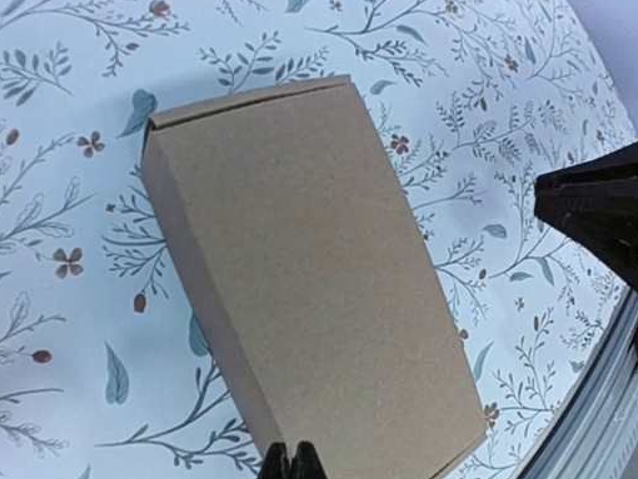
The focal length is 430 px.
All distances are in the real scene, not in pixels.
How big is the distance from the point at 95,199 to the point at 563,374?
348mm

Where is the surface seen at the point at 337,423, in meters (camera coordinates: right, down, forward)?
(0.007, 0.067, 0.147)

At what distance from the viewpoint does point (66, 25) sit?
172 mm

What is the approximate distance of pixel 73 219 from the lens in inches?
6.42

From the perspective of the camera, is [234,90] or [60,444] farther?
[234,90]

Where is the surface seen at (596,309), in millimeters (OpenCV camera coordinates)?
(256, 63, 335)

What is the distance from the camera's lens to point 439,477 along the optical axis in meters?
0.16

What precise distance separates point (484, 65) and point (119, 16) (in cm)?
27.3

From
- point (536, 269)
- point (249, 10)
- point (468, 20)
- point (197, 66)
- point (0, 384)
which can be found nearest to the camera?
point (0, 384)

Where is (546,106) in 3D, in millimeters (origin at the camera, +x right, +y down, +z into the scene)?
(214, -123, 350)

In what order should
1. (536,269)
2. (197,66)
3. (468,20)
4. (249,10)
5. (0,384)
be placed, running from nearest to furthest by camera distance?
(0,384)
(197,66)
(249,10)
(536,269)
(468,20)

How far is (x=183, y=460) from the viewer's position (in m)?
0.17

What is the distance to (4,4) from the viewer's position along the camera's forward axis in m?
0.16

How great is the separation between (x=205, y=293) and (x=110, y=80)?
0.383 ft

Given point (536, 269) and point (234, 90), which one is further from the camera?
point (536, 269)

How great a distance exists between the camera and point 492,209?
0.925 ft

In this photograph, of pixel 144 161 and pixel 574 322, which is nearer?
pixel 144 161

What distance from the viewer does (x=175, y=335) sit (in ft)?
0.58

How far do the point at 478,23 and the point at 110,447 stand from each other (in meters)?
0.40

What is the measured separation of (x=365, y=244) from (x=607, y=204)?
116mm

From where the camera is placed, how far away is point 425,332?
0.17 m

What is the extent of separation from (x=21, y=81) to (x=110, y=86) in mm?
46

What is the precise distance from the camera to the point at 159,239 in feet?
0.59
